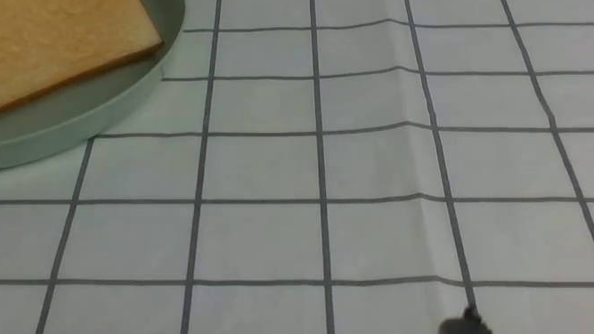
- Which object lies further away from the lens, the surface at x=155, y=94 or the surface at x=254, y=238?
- The surface at x=155, y=94
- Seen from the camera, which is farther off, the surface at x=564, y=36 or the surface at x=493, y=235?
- The surface at x=564, y=36
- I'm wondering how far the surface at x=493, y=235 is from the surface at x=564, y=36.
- 13.0cm
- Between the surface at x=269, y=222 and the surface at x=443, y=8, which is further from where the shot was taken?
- The surface at x=443, y=8
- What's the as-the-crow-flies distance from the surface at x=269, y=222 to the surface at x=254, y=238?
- 1.0cm
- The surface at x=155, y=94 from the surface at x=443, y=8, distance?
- 14.8cm
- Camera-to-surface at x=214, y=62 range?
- 36.6cm
